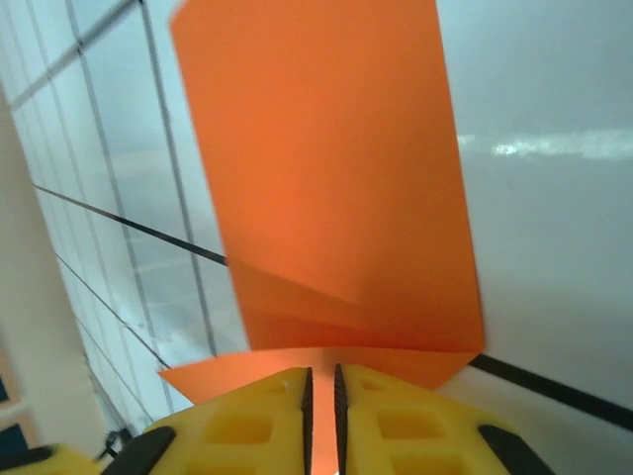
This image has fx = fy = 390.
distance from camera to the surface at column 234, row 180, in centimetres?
Looks like 12.9 centimetres.
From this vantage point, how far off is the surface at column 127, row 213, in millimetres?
I'd say 233 millimetres.
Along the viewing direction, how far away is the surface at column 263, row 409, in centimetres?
Estimated at 7.0 centimetres.
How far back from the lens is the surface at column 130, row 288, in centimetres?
The camera is 28.0 centimetres from the surface at column 130, row 288.
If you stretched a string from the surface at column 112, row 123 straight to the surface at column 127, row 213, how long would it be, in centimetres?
It comes to 5.3 centimetres.
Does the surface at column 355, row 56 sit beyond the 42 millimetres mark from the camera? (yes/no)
yes
